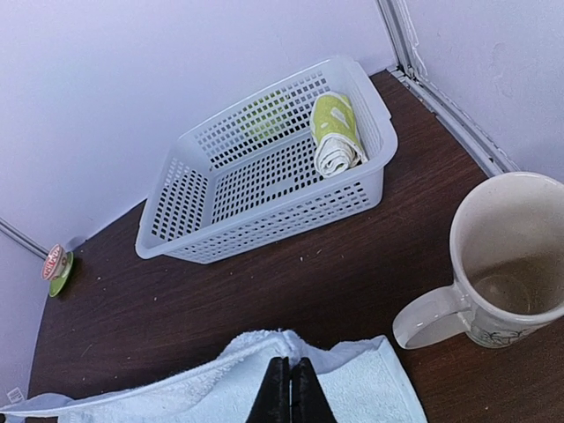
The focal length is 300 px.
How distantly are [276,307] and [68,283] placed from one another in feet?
2.247

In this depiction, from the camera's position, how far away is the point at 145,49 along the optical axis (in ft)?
1.480

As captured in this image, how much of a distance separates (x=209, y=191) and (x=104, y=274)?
330 mm

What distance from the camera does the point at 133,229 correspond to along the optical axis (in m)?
0.618

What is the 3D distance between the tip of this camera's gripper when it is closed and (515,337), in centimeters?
16.0

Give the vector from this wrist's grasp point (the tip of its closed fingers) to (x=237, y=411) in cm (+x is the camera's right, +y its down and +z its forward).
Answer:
(-5.0, 14.3, 15.2)

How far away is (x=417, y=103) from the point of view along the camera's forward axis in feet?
1.371

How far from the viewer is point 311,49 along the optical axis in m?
0.501

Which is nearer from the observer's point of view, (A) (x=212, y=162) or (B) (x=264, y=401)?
(B) (x=264, y=401)

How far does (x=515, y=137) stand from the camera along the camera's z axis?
0.975 feet

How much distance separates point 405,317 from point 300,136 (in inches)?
15.27

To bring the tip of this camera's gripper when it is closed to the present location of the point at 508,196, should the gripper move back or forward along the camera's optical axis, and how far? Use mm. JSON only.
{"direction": "forward", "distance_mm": 64}

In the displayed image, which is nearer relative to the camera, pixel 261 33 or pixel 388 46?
pixel 261 33

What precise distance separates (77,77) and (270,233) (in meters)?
0.501

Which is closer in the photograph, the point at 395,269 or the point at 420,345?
the point at 420,345

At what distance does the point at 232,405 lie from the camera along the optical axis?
25.1 cm

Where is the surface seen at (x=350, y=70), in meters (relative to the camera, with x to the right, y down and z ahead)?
(0.085, -0.186, 0.364)

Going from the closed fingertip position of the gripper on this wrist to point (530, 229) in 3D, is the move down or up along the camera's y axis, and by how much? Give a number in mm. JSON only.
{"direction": "up", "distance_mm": 40}

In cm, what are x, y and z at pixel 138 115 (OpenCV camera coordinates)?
(-30.4, -19.3, 54.4)

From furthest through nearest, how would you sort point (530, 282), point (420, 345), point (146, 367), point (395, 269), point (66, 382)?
point (66, 382), point (146, 367), point (395, 269), point (530, 282), point (420, 345)

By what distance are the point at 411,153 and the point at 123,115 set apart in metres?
0.545

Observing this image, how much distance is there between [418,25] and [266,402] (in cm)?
54.2

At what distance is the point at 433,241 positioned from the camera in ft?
0.956

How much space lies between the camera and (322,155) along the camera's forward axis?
0.364 m

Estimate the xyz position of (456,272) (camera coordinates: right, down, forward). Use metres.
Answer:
(0.090, 0.033, 0.138)

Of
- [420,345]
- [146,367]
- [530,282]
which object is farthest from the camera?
[146,367]

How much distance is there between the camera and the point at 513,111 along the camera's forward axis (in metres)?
0.276
